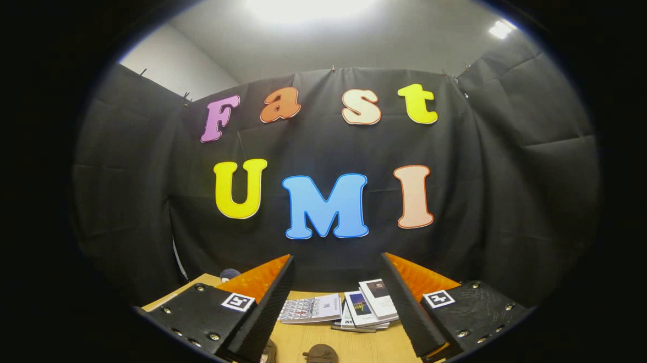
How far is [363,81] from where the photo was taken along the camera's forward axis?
836 millimetres

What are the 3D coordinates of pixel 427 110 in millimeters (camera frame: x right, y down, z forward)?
(532, -433, 762)

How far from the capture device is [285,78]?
0.900m

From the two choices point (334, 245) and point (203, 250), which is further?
point (203, 250)

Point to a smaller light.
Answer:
(500, 29)

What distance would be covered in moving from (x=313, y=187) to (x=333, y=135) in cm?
27.9

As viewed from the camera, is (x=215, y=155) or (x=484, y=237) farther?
(x=215, y=155)

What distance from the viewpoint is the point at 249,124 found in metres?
0.869

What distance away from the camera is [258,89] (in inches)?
35.93

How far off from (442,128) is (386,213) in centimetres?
57.6

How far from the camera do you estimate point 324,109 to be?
0.817 metres

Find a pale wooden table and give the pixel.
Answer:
(376,348)

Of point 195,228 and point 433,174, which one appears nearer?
point 433,174

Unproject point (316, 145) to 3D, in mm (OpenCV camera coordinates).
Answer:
(-32, -185, 788)

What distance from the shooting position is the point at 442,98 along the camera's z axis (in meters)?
0.755

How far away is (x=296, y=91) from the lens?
0.866m

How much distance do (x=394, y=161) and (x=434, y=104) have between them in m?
0.485

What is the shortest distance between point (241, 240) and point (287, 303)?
41.3 cm

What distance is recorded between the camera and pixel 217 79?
1.985 m
